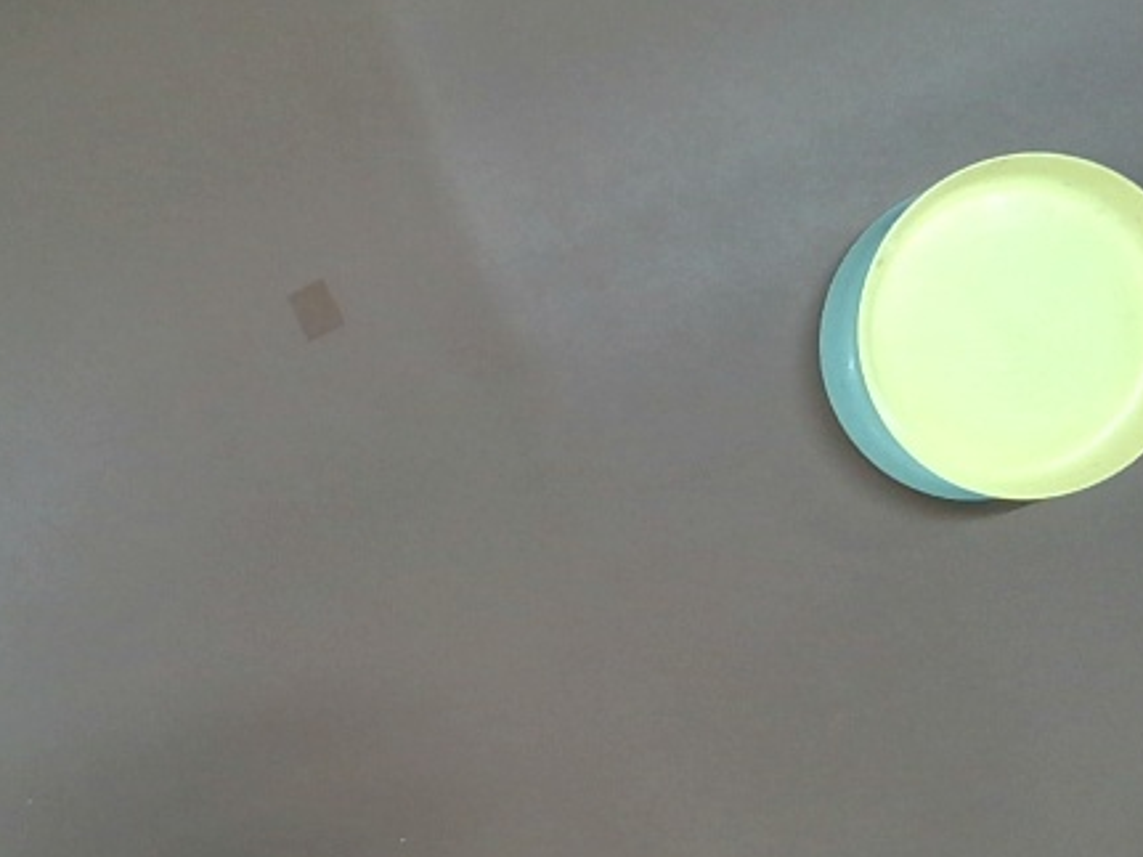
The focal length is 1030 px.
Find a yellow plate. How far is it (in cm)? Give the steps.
Pixel: (1030, 340)
Opposite edges: (1031, 155), (1031, 497)
Apparent size = 497 − 155 = 342 px
Real size ≈ 18.2 cm
Depth = focal length × real size ÷ apparent size = 1030 × 18.2 ÷ 342 = 54.8 cm
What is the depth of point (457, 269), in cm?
59.0
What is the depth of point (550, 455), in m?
0.596
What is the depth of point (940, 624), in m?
0.595
